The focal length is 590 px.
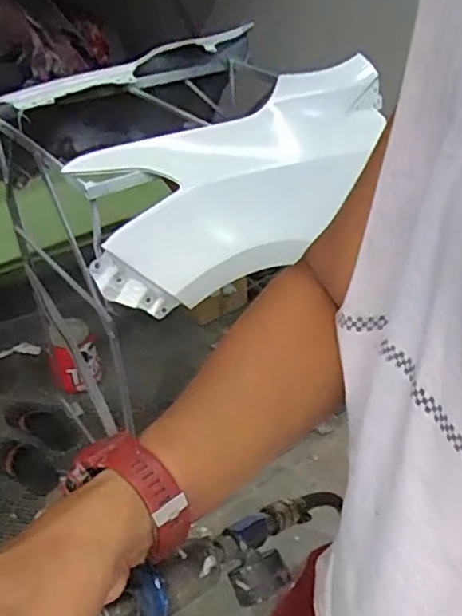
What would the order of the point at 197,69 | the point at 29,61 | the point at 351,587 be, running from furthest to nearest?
1. the point at 29,61
2. the point at 197,69
3. the point at 351,587

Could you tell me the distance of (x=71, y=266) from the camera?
84.86 inches

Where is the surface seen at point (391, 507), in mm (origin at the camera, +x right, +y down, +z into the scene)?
(93, 115, 332)

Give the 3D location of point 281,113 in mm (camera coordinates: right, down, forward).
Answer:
(104, -399, 1247)

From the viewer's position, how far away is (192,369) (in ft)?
7.850

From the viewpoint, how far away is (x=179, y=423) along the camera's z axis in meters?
0.336

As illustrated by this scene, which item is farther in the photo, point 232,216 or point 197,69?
point 197,69

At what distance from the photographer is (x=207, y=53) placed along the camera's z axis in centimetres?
156.9

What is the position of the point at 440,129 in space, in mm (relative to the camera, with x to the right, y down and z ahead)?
(98, -83, 281)

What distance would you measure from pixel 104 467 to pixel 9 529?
145.8 cm

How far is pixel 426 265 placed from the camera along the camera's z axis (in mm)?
293

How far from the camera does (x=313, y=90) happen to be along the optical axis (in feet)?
4.241

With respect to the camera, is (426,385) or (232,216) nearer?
(426,385)

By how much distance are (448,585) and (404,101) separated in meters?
0.249

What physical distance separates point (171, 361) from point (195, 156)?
1302 millimetres

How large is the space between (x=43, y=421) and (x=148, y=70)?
1081 mm

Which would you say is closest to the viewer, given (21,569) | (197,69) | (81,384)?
(21,569)

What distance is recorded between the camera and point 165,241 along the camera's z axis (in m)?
1.140

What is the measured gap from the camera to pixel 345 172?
1386 mm

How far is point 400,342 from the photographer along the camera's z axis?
320mm

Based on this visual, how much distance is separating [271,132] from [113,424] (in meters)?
1.215

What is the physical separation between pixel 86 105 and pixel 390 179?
4.205 feet

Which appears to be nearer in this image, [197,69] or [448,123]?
[448,123]
